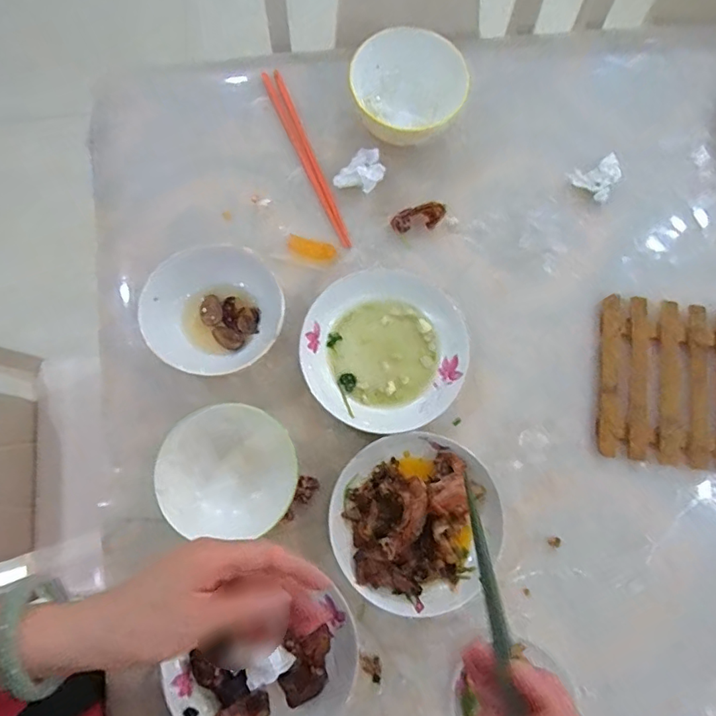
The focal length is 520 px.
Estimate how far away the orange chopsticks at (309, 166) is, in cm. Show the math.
Edges: (269, 75), (344, 247)
Physical size: about 21.7 cm
Size in pixels = sqrt((344 - 269)^2 + (247 - 75)^2) = 188 px
Depth = focal length * physical size / size in pixels = 520 * 21.7 / 188 = 60.0 cm
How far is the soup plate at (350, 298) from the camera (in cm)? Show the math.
Edges: (298, 350), (469, 350)
Physical size: about 17.9 cm
Size in pixels = 469 - 298 = 171 px
Depth = focal length * physical size / size in pixels = 520 * 17.9 / 171 = 54.4 cm
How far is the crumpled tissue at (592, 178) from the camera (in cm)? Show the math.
Edges: (571, 186), (619, 163)
Physical size: about 6.3 cm
Size in pixels = sqrt((619 - 571)^2 + (186 - 163)^2) = 53 px
Depth = focal length * physical size / size in pixels = 520 * 6.3 / 53 = 61.8 cm
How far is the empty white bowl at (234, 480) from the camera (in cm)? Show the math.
Edges: (153, 472), (299, 472)
Physical size: about 13.8 cm
Size in pixels = 299 - 153 = 146 px
Depth = focal length * physical size / size in pixels = 520 * 13.8 / 146 = 49.2 cm
